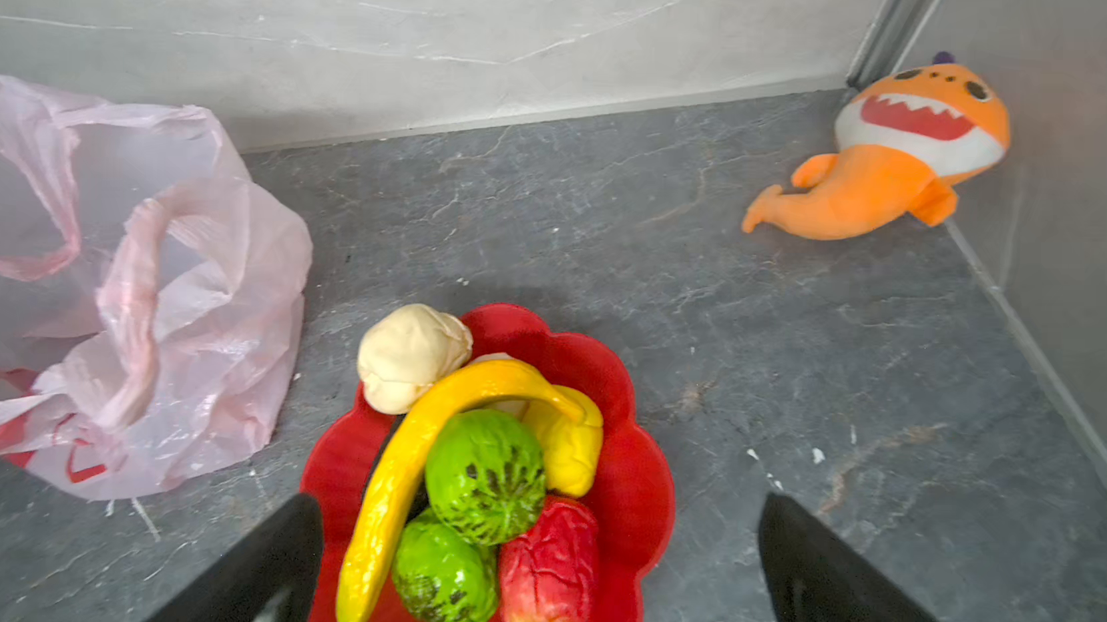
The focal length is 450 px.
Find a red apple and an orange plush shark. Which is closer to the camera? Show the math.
Red apple: pixel (547, 571), depth ≈ 26.2 cm
Orange plush shark: pixel (893, 163), depth ≈ 39.2 cm
Comparison: 26.2 < 39.2
Closer: red apple
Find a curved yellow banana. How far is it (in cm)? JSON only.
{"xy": [415, 462], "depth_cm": 28.4}
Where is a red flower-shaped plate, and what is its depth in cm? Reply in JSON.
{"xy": [639, 483], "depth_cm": 31.0}
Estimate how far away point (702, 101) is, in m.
0.561
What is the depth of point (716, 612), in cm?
30.0
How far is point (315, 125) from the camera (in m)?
0.580
